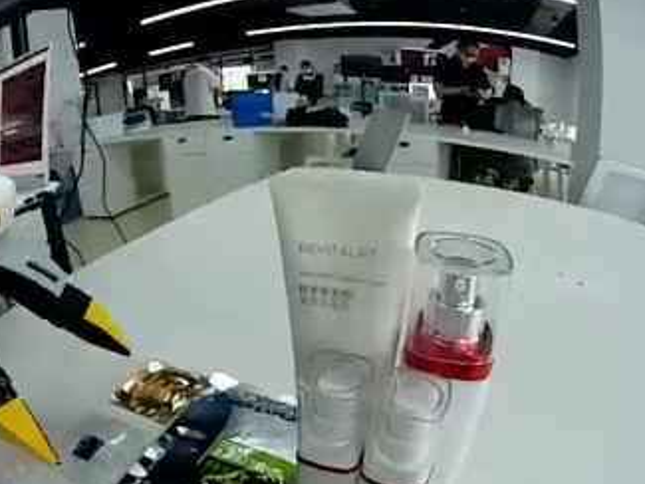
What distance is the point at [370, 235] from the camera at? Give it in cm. 16.0
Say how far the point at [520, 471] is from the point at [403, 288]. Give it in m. 0.187
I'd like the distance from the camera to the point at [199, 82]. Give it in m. 4.177
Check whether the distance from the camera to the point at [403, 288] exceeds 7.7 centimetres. Yes
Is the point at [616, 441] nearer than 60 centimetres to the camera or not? Yes
